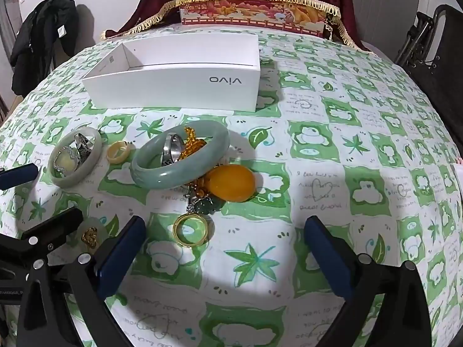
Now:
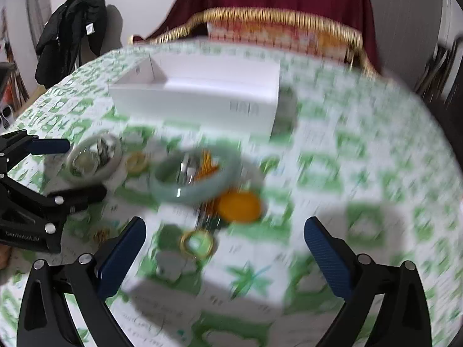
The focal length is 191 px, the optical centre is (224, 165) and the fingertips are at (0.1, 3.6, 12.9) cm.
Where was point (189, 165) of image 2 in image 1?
[172, 146]
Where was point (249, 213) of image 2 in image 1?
[242, 190]
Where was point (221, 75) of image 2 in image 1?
[197, 53]
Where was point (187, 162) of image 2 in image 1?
[170, 143]
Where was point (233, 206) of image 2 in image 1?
[224, 184]
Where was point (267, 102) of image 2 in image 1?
[249, 71]
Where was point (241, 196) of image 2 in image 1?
[232, 173]
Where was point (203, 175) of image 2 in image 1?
[188, 154]
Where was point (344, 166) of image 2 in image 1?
[336, 133]
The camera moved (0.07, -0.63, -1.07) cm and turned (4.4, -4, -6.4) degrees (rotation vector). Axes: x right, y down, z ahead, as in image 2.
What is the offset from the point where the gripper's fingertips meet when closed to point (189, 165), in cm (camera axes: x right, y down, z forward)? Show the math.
Same point in image 1: (172, 146)
Lens distortion: small
Corrected for the turn = (172, 146) rotated by (-4.4, 4, 6.4) degrees = (188, 156)
Disparity in y = 156 - 165 = -9 px, too small to triangulate
Depth ≈ 13.4 cm
Right of the camera = (x - centre x) × depth / focal length = (189 - 224) × 13.4 / 191 = -2.5 cm
Down from the camera = (y - centre y) × depth / focal length = (165 - 165) × 13.4 / 191 = 0.0 cm
From the fingertips = (right, down, depth) - fingertips = (-2.5, 0.0, 13.4) - (0.1, 3.6, 12.9) = (-2.6, -3.6, 0.5) cm
Between the fingers? no
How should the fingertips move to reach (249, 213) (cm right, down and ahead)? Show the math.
Same point in image 1: (242, 190)
Lens distortion: small
Corrected for the turn = (242, 190) rotated by (-4.4, 4, 6.4) degrees = (252, 208)
Disparity in y = 208 - 213 = -5 px, too small to triangulate
Depth ≈ 12.3 cm
Right of the camera = (x - centre x) × depth / focal length = (249 - 224) × 12.3 / 191 = 1.6 cm
Down from the camera = (y - centre y) × depth / focal length = (213 - 165) × 12.3 / 191 = 3.1 cm
From the fingertips = (right, down, depth) - fingertips = (1.6, 3.1, 12.3) - (0.1, 3.6, 12.9) = (1.5, -0.5, -0.6) cm
Between the fingers? yes
